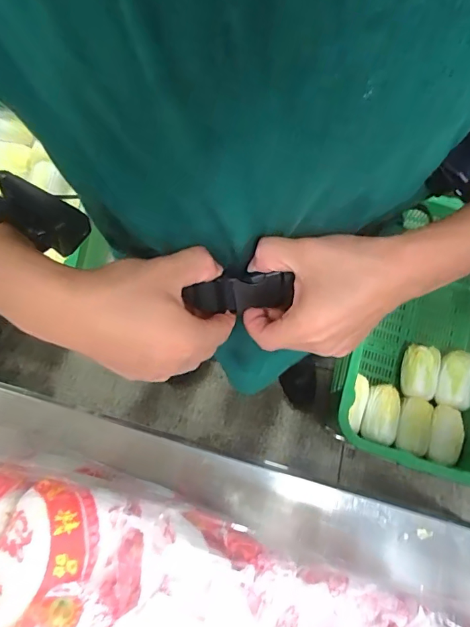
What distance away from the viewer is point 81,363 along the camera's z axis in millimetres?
1324

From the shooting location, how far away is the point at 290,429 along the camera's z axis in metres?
1.314

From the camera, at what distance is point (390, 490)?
1.311 metres

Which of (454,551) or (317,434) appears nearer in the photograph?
(454,551)

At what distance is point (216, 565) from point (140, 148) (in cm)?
34.0

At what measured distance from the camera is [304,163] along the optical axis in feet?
0.803

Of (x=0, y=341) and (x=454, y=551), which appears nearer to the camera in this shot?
(x=454, y=551)

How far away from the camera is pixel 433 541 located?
0.533 metres

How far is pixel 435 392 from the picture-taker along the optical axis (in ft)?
4.226

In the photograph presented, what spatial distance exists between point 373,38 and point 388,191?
11.2 cm

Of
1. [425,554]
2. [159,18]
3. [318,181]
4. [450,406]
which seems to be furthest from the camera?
[450,406]

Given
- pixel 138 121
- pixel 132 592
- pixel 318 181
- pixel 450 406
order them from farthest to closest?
pixel 450 406 → pixel 132 592 → pixel 318 181 → pixel 138 121

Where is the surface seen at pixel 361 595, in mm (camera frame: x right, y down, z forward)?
(110, 245, 378)

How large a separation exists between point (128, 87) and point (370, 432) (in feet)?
3.945

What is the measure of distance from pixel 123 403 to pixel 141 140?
3.812ft

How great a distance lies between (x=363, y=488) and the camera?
1.296 metres

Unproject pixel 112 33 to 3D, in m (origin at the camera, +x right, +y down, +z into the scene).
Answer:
(-0.051, -0.117, 0.181)

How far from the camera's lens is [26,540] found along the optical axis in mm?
359

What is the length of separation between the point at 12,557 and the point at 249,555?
0.200 m

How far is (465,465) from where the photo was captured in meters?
1.220

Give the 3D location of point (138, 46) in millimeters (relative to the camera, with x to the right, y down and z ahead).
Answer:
(-41, -113, 184)

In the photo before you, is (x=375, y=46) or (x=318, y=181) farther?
(x=318, y=181)
